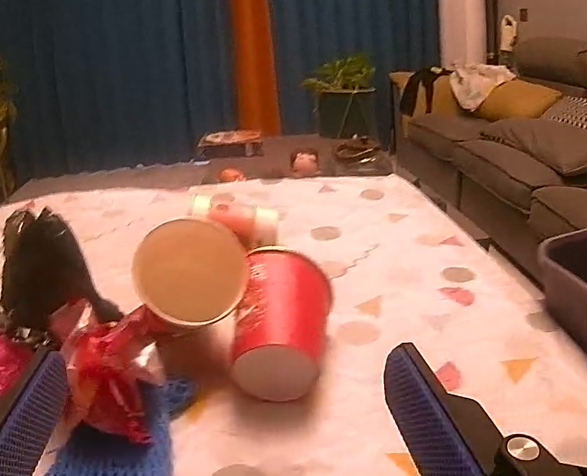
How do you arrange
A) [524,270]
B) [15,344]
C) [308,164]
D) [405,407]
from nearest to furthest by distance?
1. [405,407]
2. [15,344]
3. [308,164]
4. [524,270]

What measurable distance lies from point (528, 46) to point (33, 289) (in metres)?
3.00

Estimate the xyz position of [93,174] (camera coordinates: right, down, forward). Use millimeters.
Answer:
(-1415, -461, 3124)

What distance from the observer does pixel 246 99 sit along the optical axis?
3125 mm

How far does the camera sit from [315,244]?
18.94 inches

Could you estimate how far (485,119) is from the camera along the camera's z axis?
2.40 metres

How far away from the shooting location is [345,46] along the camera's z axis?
3112mm

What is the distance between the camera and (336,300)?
0.38 meters

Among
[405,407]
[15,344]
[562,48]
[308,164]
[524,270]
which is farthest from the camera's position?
[562,48]

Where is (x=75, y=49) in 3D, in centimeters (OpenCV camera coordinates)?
(-146.7, -132.1, 281.9)

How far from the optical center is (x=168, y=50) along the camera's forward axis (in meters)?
2.94

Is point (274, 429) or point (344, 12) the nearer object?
point (274, 429)

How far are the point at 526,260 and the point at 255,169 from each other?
3.363 ft

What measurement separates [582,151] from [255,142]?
1298 millimetres

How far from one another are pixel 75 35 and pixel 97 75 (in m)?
0.34

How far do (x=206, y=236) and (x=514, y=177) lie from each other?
1.58m

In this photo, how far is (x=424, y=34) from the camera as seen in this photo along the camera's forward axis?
123.63 inches

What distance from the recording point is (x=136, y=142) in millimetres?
3140

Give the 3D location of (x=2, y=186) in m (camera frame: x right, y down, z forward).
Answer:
(-1.550, -0.277, 2.177)

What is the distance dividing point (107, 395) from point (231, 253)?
0.12 metres

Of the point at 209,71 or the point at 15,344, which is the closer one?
the point at 15,344

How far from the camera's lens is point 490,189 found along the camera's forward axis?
175.3 cm

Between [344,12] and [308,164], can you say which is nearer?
[308,164]
